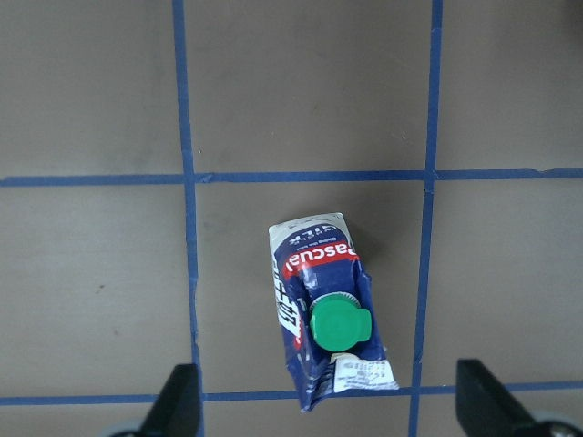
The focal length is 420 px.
Input: how far is the green cap in front of gripper along the direction its pointing
Output: 3.1 inches.
